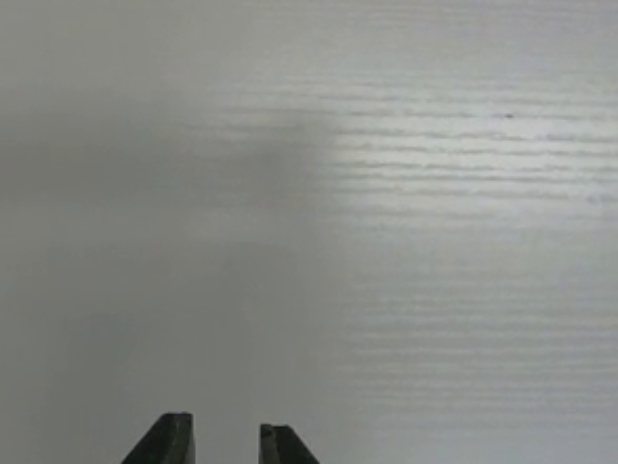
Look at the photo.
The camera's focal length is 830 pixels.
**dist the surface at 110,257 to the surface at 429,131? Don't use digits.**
Four inches.

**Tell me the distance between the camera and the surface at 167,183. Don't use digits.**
Eleven inches.

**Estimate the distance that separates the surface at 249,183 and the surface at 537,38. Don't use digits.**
Four inches.

